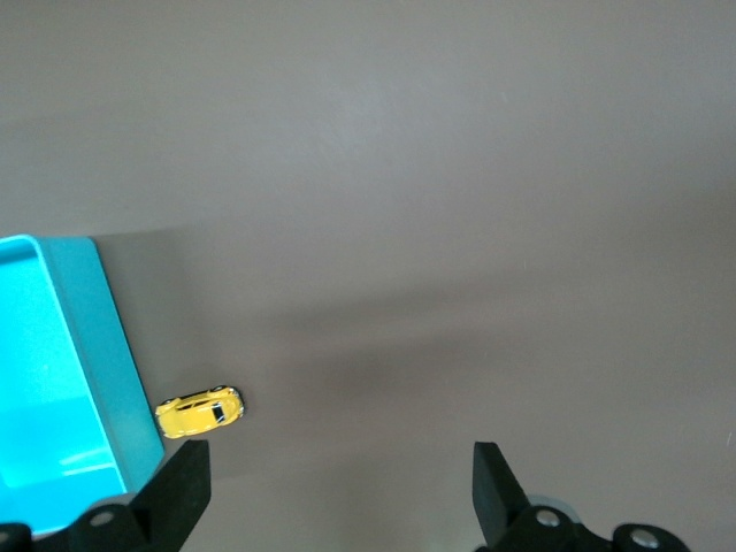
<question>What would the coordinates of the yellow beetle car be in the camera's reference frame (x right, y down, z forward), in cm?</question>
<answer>[-21.4, 16.4, 54.8]</answer>
